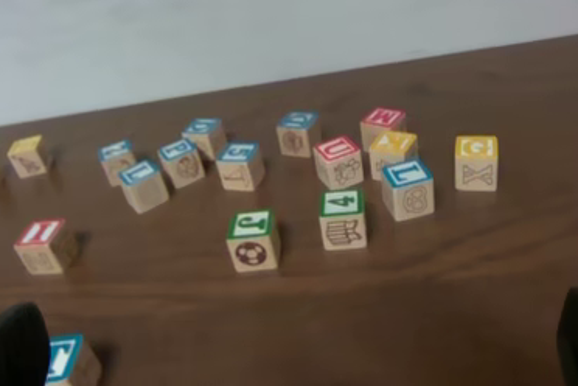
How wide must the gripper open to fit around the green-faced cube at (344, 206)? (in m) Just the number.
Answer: 0.03
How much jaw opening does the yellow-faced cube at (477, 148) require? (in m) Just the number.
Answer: 0.03
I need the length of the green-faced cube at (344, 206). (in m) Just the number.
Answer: 0.04
